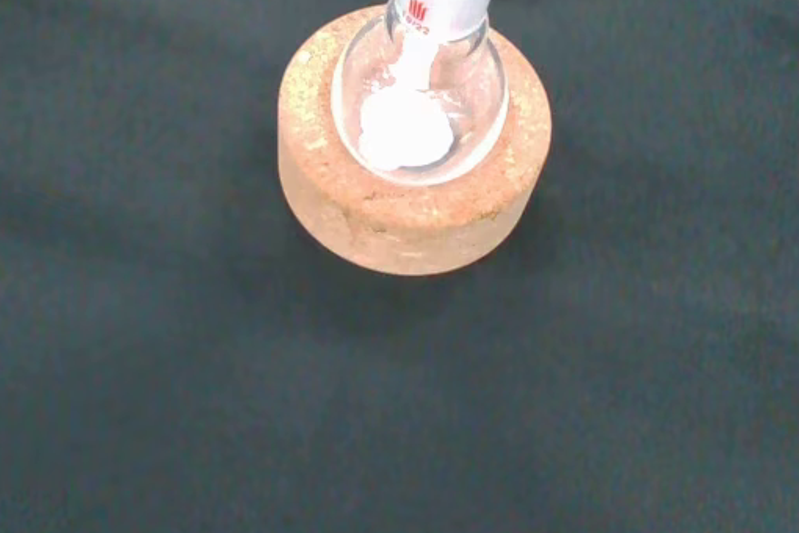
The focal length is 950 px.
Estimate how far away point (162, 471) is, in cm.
24.6
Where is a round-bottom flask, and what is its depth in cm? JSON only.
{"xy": [420, 108], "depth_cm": 25.5}
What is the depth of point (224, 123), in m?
0.297
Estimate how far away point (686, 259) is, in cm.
29.2
